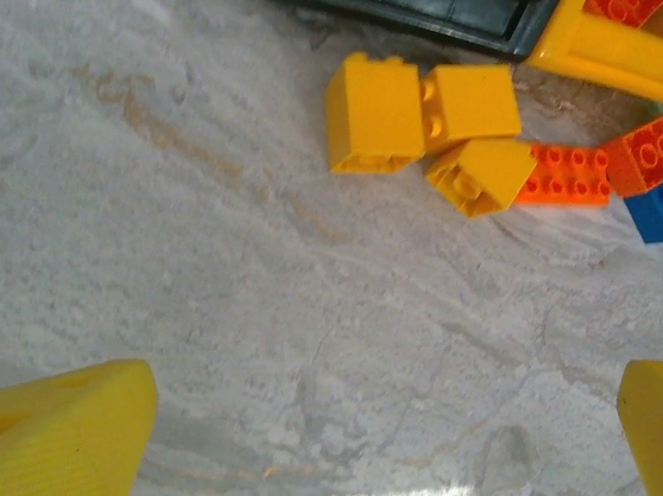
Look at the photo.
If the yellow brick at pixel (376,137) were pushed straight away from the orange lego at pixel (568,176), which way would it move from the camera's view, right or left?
left
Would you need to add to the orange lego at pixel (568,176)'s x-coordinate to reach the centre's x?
no
